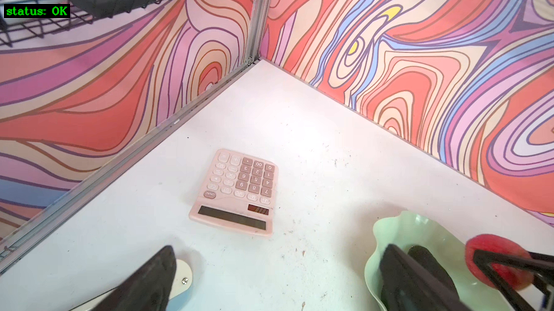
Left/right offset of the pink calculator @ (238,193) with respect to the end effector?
58 millimetres left.
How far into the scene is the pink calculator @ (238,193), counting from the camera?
Maybe 334 millimetres.
